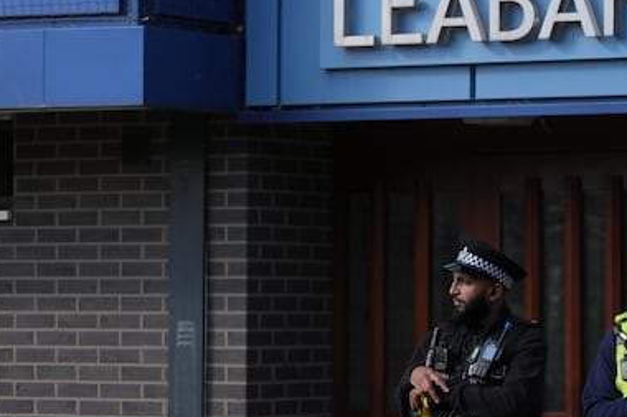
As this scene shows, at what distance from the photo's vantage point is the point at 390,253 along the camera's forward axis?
493 inches

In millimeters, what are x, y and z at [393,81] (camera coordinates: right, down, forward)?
(375, -595, 11556)

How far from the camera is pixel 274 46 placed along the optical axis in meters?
11.8

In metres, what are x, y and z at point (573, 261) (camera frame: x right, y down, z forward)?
(1.27, 0.26, 12.04)

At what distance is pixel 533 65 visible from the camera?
11284 mm

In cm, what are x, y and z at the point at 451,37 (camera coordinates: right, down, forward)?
(64, -80, 1144)

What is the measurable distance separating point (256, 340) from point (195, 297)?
0.36m

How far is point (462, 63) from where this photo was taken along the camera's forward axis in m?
11.4

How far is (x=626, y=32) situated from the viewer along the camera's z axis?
1111 cm

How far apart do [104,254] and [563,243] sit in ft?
7.42

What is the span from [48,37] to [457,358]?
10.8 ft

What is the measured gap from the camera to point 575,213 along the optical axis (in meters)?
12.0

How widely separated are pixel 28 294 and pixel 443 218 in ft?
6.96

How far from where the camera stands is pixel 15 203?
12423mm

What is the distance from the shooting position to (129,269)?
39.7 feet

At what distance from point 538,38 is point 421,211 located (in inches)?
57.6

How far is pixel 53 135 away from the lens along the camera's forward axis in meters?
12.3

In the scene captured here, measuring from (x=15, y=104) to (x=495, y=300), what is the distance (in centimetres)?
330
